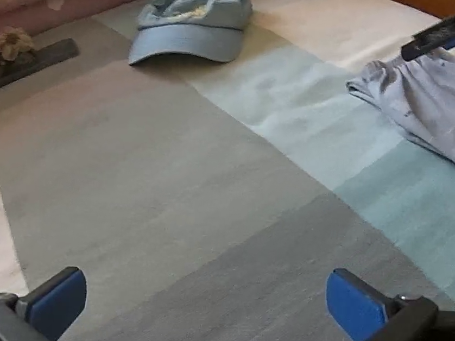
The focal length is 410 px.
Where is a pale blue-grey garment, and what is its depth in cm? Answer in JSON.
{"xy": [438, 99], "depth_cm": 37.0}
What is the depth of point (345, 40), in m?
0.53
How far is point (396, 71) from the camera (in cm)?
40.5
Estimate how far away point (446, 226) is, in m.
0.28
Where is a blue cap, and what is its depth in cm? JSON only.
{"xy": [200, 15], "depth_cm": 53.6}
